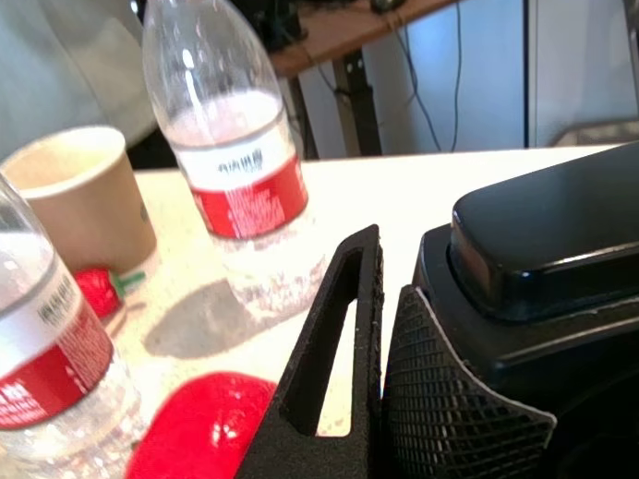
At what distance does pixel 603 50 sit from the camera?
150.6 cm

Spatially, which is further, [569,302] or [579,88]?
[579,88]

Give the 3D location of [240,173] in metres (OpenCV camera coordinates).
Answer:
(-0.040, -0.033, 0.319)

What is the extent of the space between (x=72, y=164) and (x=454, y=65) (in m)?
1.399

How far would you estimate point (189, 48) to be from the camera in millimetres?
295

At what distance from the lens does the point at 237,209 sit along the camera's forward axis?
330 millimetres

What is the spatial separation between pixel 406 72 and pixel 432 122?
16.8 cm

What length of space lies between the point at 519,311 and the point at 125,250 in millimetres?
375

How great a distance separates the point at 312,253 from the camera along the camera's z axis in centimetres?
37.0

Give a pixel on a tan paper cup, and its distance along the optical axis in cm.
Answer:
(78, 193), 37.6 cm

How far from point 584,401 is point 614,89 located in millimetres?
1734

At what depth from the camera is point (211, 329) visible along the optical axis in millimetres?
380

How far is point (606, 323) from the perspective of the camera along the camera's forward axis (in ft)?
0.199

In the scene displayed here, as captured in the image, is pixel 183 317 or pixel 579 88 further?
pixel 579 88

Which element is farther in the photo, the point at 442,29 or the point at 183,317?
the point at 442,29

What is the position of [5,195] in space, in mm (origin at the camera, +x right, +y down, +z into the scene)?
(-119, -16, 246)

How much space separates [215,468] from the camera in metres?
0.222

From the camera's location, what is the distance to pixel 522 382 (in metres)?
0.062
